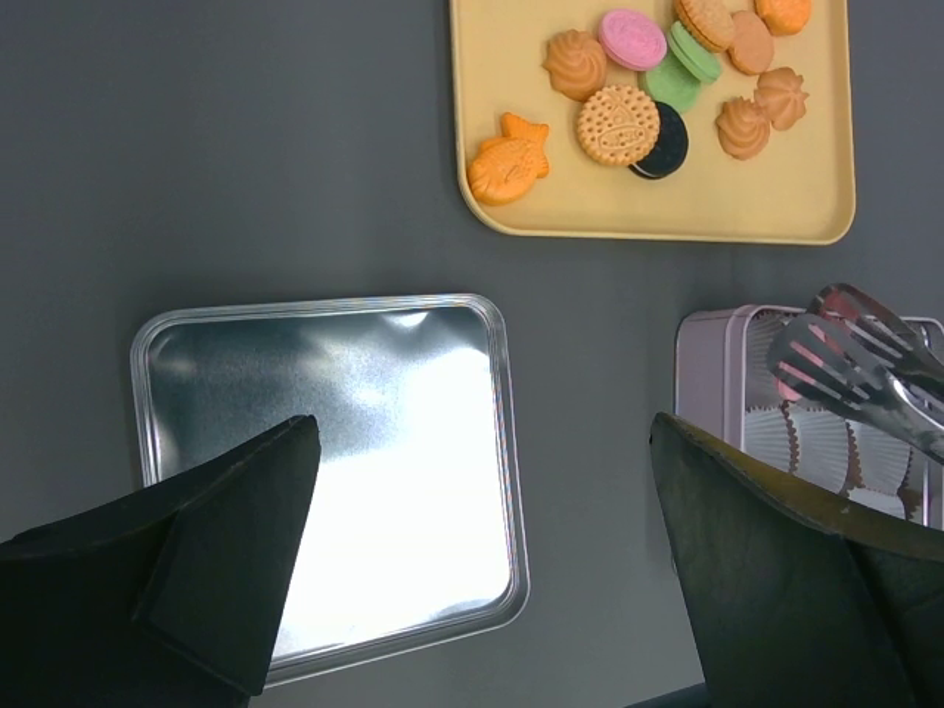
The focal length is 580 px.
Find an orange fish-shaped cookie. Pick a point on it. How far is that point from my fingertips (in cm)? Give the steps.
Where the fingertips would meet: at (483, 429), depth ≈ 14.9 cm
Orange fish-shaped cookie: at (509, 161), depth ≈ 31.6 cm
Forward = object depth - fingertip depth = 31.6 - 14.9 = 16.7 cm
Right of the fingertips ≈ 1.6 cm
Down from the fingertips ≈ -12.5 cm
Straight-line distance = sqrt(forward^2 + right^2 + down^2) = sqrt(16.7^2 + 1.6^2 + (-12.5)^2) = 20.9 cm
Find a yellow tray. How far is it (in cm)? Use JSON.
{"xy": [791, 195], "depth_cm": 41.3}
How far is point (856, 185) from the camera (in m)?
0.439
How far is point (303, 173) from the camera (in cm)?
29.6
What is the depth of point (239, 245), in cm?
28.5
